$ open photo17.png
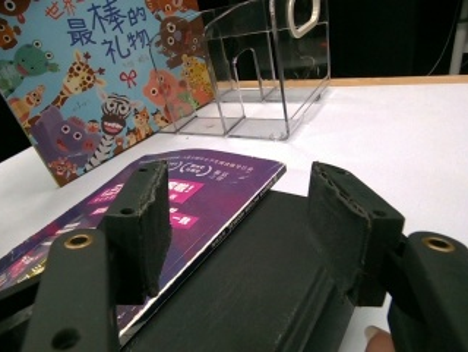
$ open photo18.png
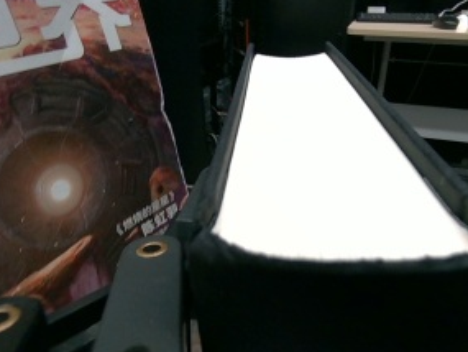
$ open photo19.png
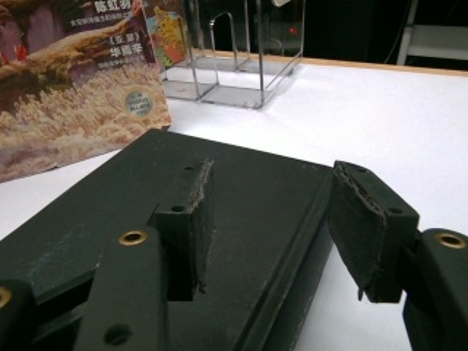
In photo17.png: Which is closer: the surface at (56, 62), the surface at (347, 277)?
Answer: The surface at (347, 277).
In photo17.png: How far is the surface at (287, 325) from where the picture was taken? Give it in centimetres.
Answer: 13.4 centimeters.
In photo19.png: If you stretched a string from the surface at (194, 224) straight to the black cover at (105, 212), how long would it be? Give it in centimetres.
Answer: 12.0 centimeters.
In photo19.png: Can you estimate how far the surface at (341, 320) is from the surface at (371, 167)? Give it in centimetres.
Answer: 13.2 centimeters.
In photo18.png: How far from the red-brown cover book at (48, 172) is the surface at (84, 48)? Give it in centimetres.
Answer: 5.5 centimeters.
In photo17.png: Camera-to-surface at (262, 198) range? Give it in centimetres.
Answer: 20.6 centimeters.
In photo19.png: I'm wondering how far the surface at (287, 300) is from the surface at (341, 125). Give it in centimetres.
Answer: 21.4 centimeters.
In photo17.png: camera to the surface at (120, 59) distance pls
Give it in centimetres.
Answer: 38.3 centimeters.
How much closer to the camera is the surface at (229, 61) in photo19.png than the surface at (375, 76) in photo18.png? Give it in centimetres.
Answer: 109.9 centimeters.
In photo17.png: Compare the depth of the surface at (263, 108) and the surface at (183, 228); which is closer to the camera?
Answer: The surface at (183, 228).
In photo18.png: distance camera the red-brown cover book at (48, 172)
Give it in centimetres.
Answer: 15.6 centimeters.
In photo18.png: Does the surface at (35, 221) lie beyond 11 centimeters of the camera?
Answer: Yes.
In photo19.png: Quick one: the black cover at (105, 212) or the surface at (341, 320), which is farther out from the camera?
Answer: The black cover at (105, 212).
